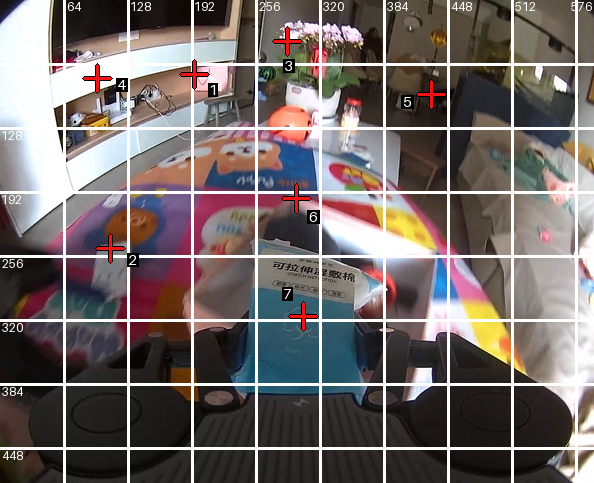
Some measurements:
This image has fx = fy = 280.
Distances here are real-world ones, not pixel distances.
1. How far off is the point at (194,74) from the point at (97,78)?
1.117 metres
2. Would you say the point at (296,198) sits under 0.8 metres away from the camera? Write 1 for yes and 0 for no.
1
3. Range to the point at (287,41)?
0.952 metres
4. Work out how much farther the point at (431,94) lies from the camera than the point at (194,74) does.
1.150 metres
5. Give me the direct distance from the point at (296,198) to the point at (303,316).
0.244 metres
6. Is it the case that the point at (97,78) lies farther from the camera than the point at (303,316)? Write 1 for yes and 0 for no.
1
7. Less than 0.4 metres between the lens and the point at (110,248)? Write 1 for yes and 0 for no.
1
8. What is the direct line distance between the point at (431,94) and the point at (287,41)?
3.164 metres
